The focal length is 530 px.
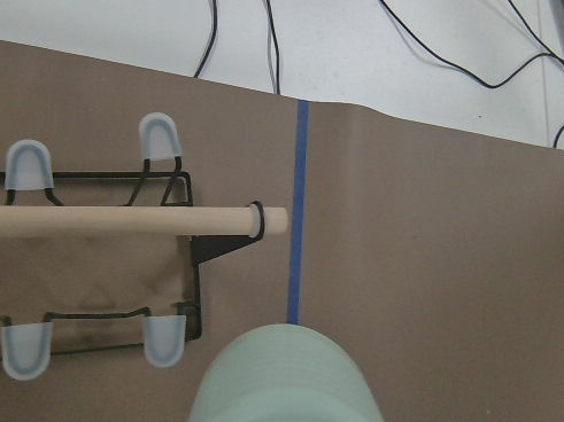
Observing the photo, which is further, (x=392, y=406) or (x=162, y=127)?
(x=392, y=406)

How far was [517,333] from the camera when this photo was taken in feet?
1.74

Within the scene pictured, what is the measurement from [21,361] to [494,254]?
444 millimetres

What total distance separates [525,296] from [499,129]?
0.840ft

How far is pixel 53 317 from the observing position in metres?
0.37

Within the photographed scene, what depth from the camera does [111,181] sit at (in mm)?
414

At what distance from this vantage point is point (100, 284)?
15.50 inches

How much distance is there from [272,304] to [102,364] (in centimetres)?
14.1

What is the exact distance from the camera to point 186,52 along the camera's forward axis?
1.863 feet

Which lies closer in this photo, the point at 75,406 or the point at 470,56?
the point at 75,406

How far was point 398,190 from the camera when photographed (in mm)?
508

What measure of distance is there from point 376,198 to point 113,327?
0.842 ft

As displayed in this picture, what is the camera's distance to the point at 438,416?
482mm

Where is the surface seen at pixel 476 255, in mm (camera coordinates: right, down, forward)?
(186, 42, 528)

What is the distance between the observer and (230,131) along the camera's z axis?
0.46 m

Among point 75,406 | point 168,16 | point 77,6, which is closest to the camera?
point 75,406

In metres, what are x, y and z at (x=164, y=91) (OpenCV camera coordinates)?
(-0.099, -0.102, 0.443)

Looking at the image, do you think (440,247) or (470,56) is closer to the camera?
(440,247)

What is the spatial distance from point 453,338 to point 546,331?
11.0cm

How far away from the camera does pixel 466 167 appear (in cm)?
54.3

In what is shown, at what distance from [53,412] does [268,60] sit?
0.42 meters

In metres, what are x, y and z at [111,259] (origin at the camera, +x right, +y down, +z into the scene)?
(-0.130, 0.037, 0.400)

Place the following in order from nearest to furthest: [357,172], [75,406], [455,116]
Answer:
[75,406] → [357,172] → [455,116]
